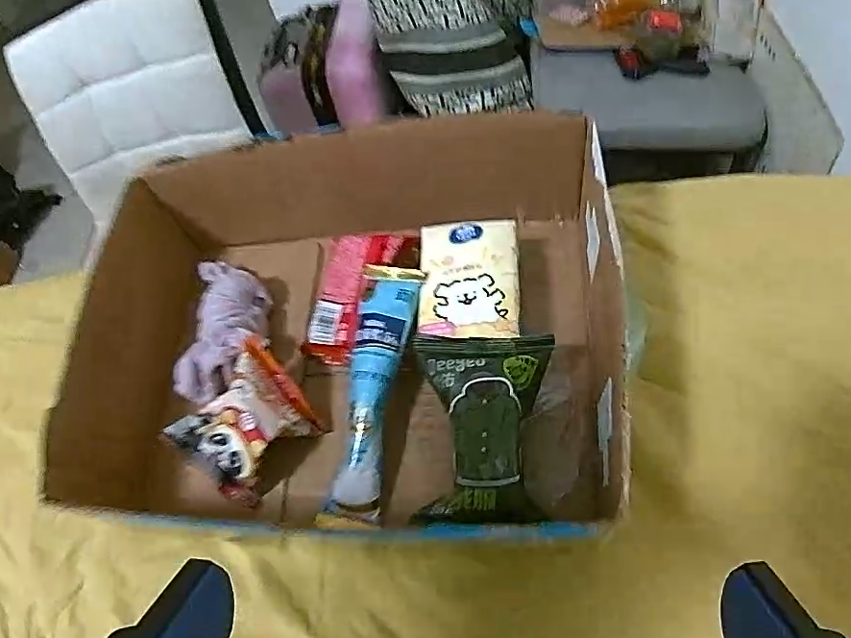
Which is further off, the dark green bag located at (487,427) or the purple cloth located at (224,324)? the purple cloth
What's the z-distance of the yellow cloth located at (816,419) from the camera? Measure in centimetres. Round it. 35 centimetres
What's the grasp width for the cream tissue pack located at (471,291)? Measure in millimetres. 59 millimetres
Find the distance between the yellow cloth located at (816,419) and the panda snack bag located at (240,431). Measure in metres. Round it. 0.38 metres
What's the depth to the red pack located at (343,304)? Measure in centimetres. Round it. 40 centimetres
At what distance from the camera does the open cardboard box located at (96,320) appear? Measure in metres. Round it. 0.35 metres
